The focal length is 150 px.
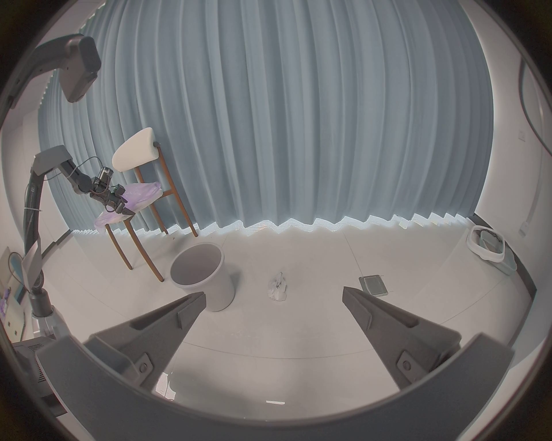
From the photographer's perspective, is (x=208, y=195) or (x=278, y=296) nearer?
(x=278, y=296)

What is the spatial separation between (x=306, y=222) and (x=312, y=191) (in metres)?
0.226

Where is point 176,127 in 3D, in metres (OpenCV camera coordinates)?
(-0.567, -0.534, 0.668)

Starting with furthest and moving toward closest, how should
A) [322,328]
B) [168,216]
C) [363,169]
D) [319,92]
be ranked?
[168,216] → [363,169] → [319,92] → [322,328]

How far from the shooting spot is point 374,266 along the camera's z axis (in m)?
0.699

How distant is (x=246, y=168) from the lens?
2.766 feet

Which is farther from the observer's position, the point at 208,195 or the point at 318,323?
the point at 208,195

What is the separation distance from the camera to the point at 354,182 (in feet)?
2.797

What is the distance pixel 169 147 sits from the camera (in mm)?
723

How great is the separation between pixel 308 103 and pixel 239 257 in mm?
882

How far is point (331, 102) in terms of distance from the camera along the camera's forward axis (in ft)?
1.990

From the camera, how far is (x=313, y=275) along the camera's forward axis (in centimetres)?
68.7

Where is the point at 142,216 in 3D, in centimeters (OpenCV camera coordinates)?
(-115.0, -3.7, 102.1)

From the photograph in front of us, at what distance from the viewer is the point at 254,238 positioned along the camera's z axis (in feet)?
3.058

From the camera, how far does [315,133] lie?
70.3cm

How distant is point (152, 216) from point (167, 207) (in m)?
0.245

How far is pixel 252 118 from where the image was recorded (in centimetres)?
67.7

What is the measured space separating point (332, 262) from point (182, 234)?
3.307 feet

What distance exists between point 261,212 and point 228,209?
0.230m

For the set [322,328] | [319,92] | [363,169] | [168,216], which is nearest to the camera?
[322,328]

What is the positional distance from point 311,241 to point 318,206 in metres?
0.235

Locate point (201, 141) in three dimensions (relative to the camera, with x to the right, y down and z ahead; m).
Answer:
(-0.426, -0.454, 0.738)

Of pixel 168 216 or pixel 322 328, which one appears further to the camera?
pixel 168 216
